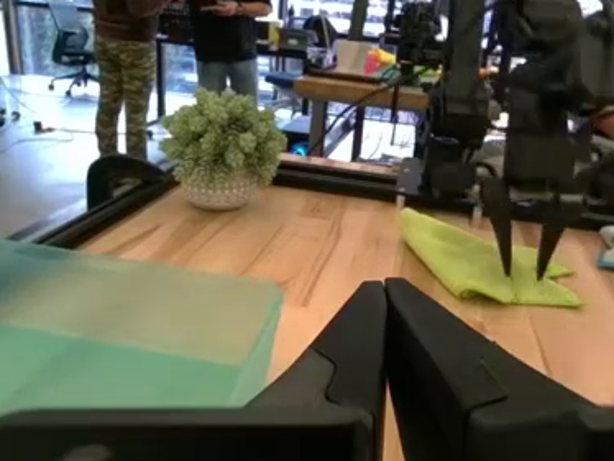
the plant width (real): 13cm
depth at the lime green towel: 57cm
